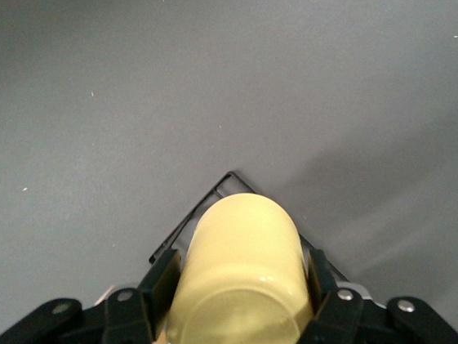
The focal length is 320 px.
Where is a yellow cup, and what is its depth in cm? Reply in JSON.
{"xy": [242, 300], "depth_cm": 11.8}
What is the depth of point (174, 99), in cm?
32.4
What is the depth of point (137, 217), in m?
0.34
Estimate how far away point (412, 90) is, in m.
0.32
